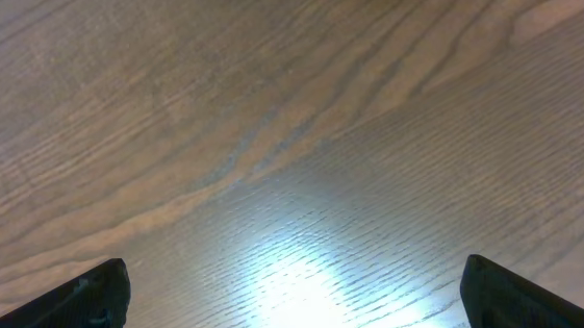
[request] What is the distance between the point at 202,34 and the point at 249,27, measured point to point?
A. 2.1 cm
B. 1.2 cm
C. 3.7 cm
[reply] C.
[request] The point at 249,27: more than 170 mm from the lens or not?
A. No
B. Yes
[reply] B.
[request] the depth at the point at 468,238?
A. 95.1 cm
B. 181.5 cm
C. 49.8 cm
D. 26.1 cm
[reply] D.
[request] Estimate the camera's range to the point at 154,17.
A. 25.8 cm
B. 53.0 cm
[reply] A.
